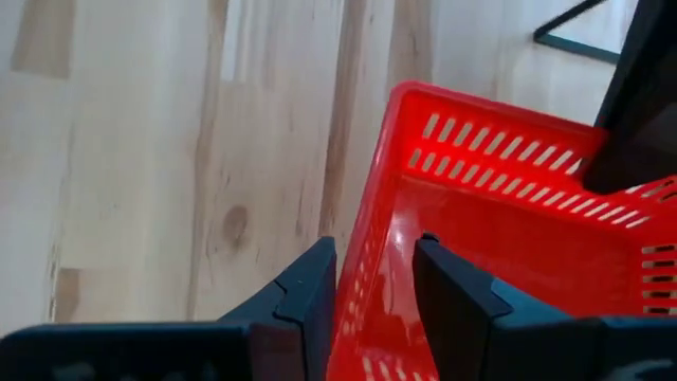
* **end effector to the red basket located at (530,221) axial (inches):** 3.1
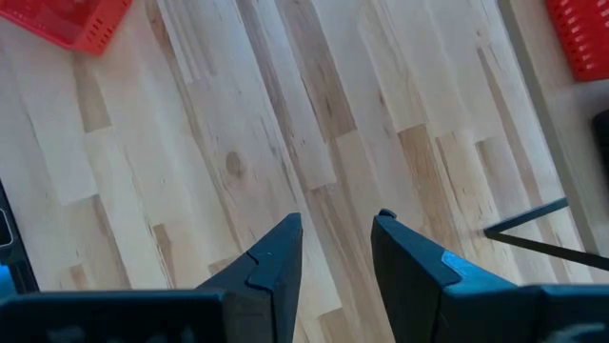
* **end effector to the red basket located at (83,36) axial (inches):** 9.1
